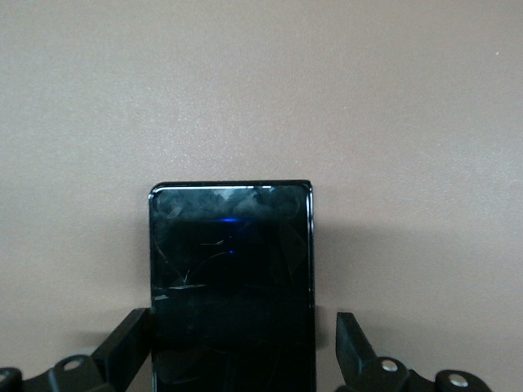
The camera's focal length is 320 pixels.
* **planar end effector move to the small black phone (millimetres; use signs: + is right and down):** (-3, -34)
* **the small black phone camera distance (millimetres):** 136
